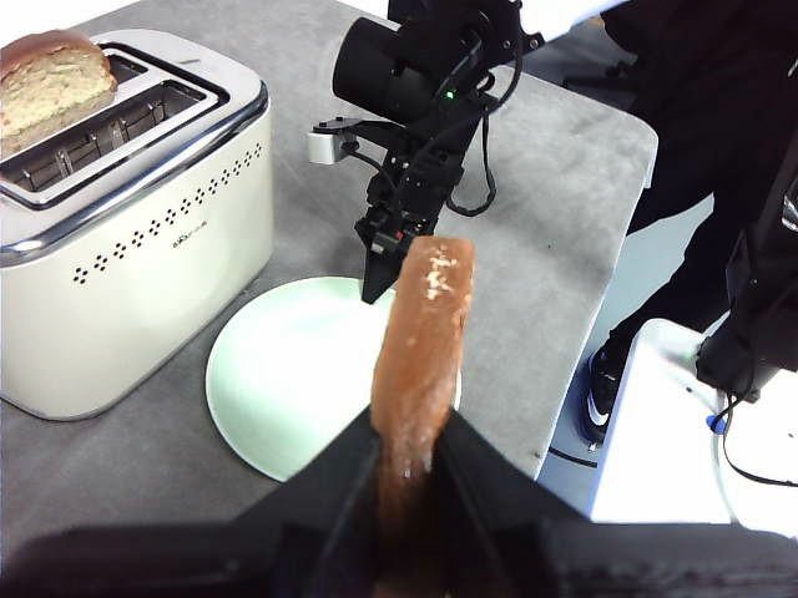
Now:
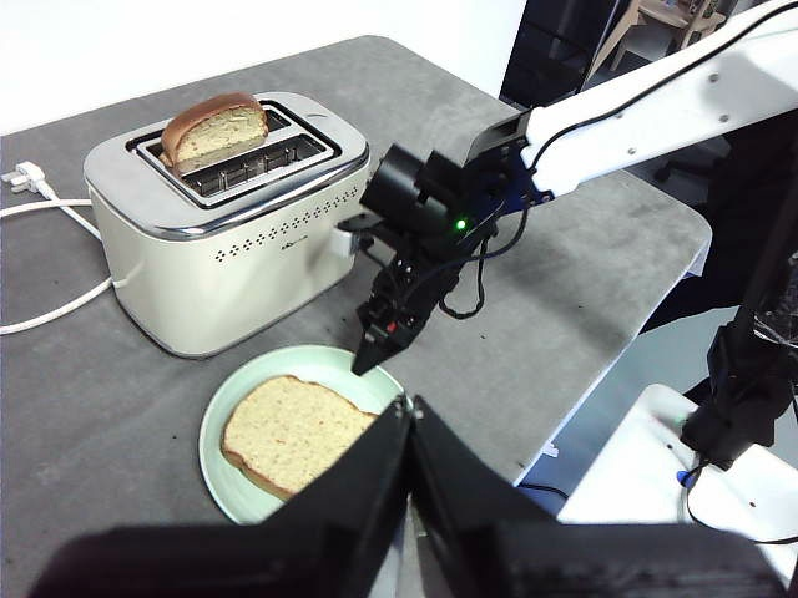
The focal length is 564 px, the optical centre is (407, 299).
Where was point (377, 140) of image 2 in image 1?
[269, 84]
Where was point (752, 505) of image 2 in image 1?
[791, 436]
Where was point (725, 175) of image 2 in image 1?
[654, 74]
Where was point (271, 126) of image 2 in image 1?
[120, 76]
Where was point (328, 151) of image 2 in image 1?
[210, 98]
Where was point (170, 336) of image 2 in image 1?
[36, 397]
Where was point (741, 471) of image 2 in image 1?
[768, 399]
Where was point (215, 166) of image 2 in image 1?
[44, 144]
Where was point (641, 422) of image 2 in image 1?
[652, 367]
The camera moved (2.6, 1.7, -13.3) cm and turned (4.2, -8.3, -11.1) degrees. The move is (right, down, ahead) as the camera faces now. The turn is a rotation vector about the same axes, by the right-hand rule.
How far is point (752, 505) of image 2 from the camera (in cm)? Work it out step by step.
In image 1: (791, 436)
Lens distortion: small
Corrected for the turn = (791, 436) rotated by (-4.2, 8.3, 11.1) degrees = (893, 591)
Parallax in x = 893 - 752 = 141 px
Pixels from centre = 893 - 407 = 486 px
Depth = (focal length * move right - pixels from centre * move ahead) / parallax = (564 * 2.6 - 486 * (-13.3)) / 141 = (1466.4 - (-6463.8)) / 141 = 7930.2 / 141 = 56.2 cm
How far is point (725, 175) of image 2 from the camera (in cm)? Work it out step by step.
In image 1: (654, 74)
Lens distortion: small
Corrected for the turn = (654, 74) rotated by (-4.2, 8.3, 11.1) degrees = (789, 166)
Parallax in x = 789 - 725 = 64 px
Pixels from centre = 789 - 407 = 382 px
Depth = (focal length * move right - pixels from centre * move ahead) / parallax = (564 * 2.6 - 382 * (-13.3)) / 64 = (1466.4 - (-5080.6)) / 64 = 6547 / 64 = 102.3 cm
